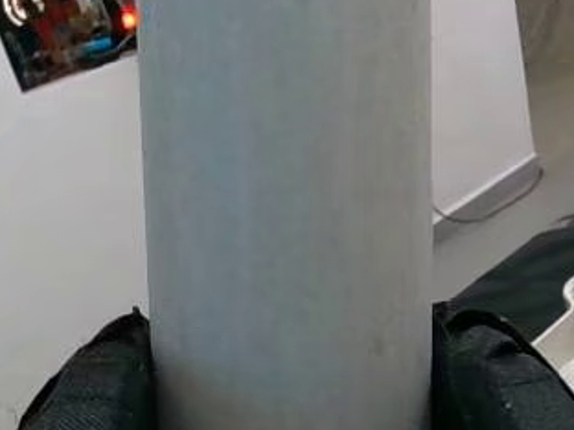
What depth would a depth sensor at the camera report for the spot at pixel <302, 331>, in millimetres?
Approximately 78 millimeters.
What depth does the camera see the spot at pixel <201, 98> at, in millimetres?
That's 77 millimeters.
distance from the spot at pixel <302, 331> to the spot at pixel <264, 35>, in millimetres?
Close to 30 millimeters.
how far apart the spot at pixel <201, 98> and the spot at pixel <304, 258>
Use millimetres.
Close to 19 millimeters.
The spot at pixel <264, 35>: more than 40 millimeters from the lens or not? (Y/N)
Y
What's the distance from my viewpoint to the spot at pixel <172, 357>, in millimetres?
About 84 millimeters.
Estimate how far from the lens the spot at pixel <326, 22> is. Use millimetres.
75 millimeters or so.
